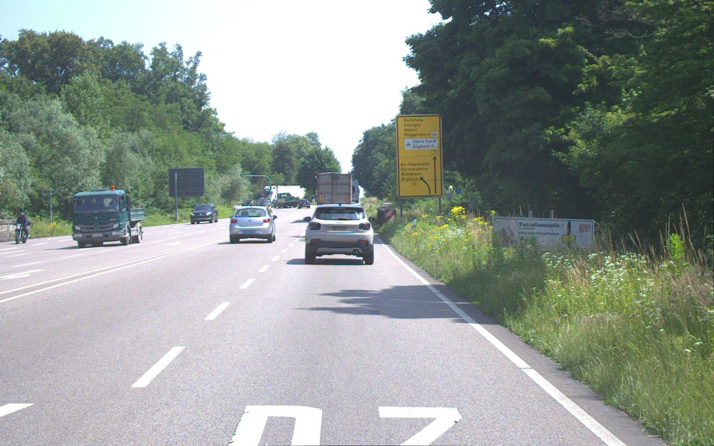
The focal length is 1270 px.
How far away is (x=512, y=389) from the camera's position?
1061cm

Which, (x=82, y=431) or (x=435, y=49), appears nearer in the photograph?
(x=82, y=431)

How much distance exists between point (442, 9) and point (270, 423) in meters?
54.1

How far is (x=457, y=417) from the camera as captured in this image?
914 centimetres

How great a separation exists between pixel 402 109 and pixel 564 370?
4718 centimetres

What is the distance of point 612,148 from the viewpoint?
40.5 m

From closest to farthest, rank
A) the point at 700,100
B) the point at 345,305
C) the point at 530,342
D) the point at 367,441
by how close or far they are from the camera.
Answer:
1. the point at 367,441
2. the point at 530,342
3. the point at 345,305
4. the point at 700,100

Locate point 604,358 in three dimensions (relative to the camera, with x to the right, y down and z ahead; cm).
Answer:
(219, 121, 1116)

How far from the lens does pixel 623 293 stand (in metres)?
12.9

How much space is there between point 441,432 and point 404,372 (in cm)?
301

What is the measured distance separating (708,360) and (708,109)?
30.0m

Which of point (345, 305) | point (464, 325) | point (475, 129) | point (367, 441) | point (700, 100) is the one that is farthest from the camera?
point (475, 129)

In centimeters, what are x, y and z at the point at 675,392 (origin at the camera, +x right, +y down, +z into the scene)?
(227, 122, 902)

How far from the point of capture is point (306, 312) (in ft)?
57.3

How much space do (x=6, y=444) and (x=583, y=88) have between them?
4923 centimetres

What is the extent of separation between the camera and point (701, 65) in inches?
1348

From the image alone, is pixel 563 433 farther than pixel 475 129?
No

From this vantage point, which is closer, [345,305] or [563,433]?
[563,433]

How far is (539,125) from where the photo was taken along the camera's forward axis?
166 ft

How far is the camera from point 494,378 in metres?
11.2

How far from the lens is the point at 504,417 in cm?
918

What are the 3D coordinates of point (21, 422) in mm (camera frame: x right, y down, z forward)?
(-2302, 1399, 8804)

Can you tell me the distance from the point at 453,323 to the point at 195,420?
7.68m
